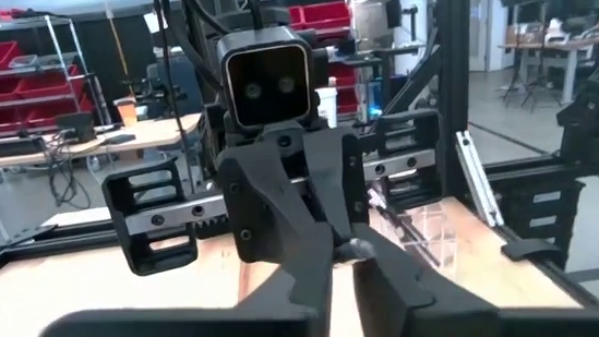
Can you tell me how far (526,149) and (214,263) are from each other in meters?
2.965

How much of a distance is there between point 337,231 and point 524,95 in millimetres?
4679

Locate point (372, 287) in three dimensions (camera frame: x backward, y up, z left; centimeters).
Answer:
(-8.0, -2.7, -1.7)

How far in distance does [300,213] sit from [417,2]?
4.230m

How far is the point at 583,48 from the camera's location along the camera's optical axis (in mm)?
3696

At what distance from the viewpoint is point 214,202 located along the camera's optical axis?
171 millimetres

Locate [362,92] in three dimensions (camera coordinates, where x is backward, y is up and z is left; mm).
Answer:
(-3762, 809, -675)

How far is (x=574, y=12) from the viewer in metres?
3.736

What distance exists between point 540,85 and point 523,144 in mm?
1508

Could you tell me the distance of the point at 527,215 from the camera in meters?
0.568

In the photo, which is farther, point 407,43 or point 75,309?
point 407,43

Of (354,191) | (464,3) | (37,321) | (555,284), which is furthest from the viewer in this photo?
(464,3)

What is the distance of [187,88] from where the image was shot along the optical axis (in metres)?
2.401

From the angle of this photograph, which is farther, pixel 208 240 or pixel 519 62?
pixel 519 62

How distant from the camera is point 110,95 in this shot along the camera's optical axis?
3.980m

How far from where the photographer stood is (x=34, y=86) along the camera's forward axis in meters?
3.846

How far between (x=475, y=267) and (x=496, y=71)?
4.673 meters

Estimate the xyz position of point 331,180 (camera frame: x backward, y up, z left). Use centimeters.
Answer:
(-14.9, -0.5, -1.3)

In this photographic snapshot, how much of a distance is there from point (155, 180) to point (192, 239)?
0.120 feet

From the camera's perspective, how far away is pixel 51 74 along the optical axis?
151.51 inches

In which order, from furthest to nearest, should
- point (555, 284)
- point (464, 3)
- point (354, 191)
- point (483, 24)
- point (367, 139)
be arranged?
point (483, 24), point (464, 3), point (555, 284), point (367, 139), point (354, 191)

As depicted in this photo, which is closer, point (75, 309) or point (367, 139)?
point (367, 139)

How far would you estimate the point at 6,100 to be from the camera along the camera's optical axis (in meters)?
3.810
